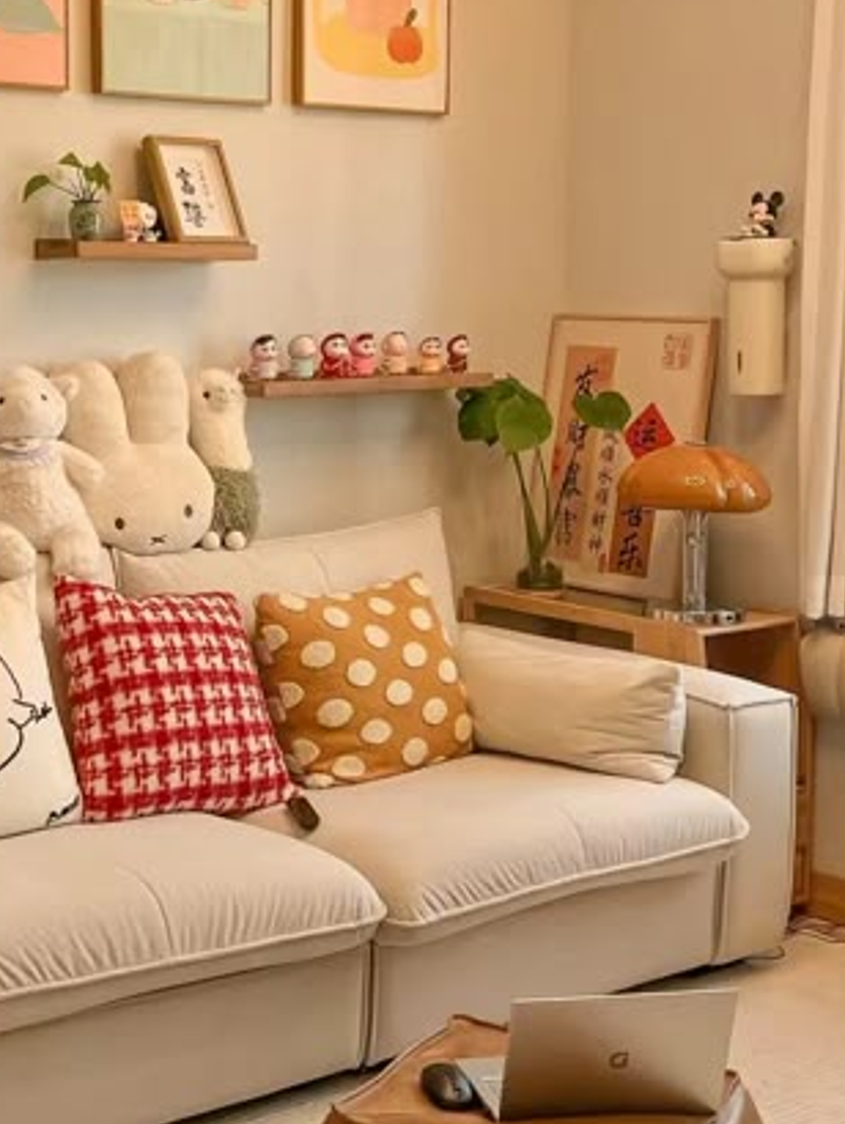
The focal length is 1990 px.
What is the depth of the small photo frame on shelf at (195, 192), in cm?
397.5
